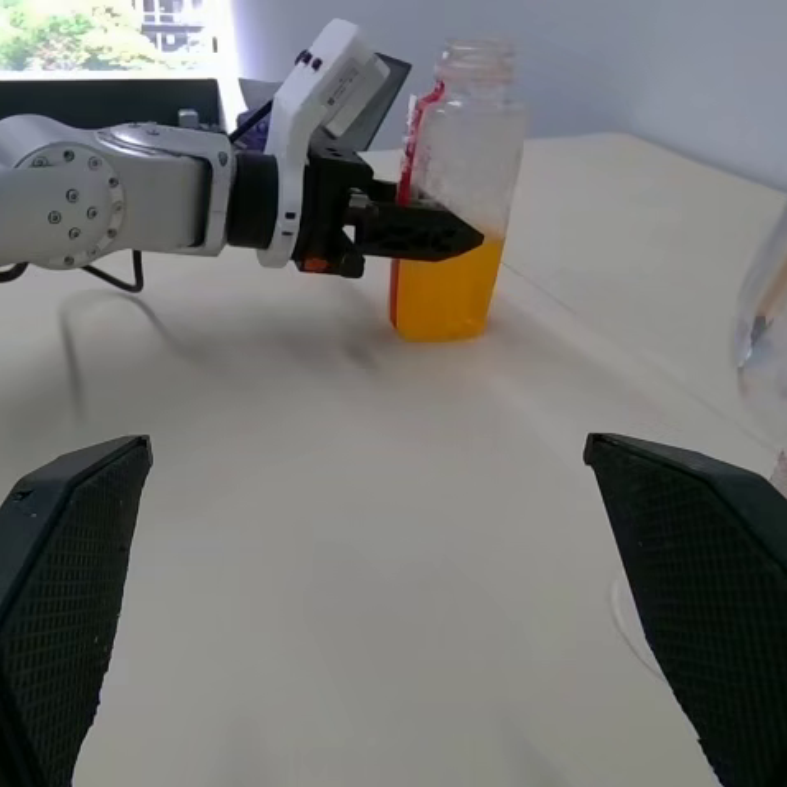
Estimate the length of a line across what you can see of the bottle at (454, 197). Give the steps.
True size: about 15.7 cm
Opposite edges: (431, 340), (481, 41)
Apparent size = sqrt((481 - 431)^2 + (340 - 41)^2) = 303 px
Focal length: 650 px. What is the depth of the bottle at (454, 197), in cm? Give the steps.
Distance = focal length * true size / apparent size = 650 * 15.7 / 303 = 33.7 cm
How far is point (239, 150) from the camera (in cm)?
33.0
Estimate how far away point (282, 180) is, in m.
0.318
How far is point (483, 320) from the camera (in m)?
0.391
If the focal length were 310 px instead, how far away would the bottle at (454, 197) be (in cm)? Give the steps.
Distance = focal length * true size / apparent size = 310 * 15.7 / 303 = 16.1 cm
